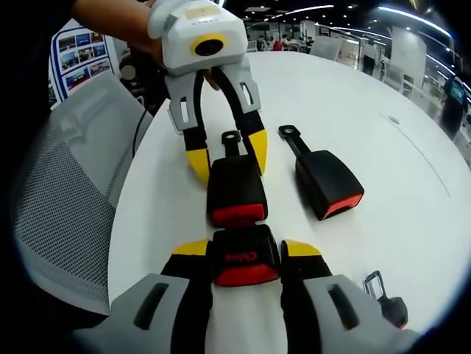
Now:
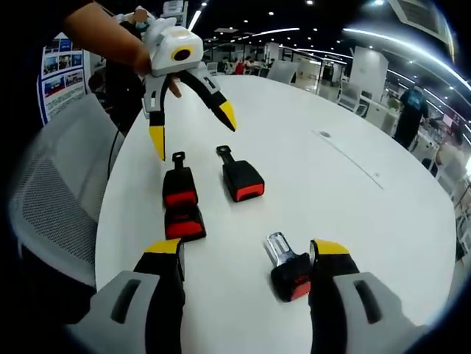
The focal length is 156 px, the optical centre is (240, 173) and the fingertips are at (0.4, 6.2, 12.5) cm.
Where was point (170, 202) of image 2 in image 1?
[222, 219]
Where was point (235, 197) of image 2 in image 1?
[321, 212]
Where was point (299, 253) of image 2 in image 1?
[391, 298]
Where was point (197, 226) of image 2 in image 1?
[271, 272]
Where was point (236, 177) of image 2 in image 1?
[322, 180]
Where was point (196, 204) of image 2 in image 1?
[264, 221]
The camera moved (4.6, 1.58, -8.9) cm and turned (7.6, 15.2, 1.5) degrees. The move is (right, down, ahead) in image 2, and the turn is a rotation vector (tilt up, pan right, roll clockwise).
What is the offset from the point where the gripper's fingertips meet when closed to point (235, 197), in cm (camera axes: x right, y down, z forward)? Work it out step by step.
In image 1: (321, 212)
Lens distortion: too large to triangulate
Estimated depth ≈ 21.9 cm
Right of the camera = (x - centre x) × depth / focal length = (235 - 240) × 21.9 / 156 = -0.7 cm
Down from the camera = (y - centre y) × depth / focal length = (197 - 173) × 21.9 / 156 = 3.4 cm
From the fingertips = (right, down, depth) - fingertips = (-0.7, 3.4, 21.9) - (0.4, 6.2, 12.5) = (-1.1, -2.8, 9.4) cm
Between the fingers? no
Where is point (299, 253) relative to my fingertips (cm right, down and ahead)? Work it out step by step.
In image 1: (391, 298)
Lens distortion: too large to triangulate
Estimated depth ≈ 16.5 cm
Right of the camera ≈ 7.3 cm
Down from the camera ≈ 9.8 cm
From the fingertips = (right, down, depth) - fingertips = (7.3, 9.8, 16.5) - (0.4, 6.2, 12.5) = (6.9, 3.6, 4.0) cm
Between the fingers? no
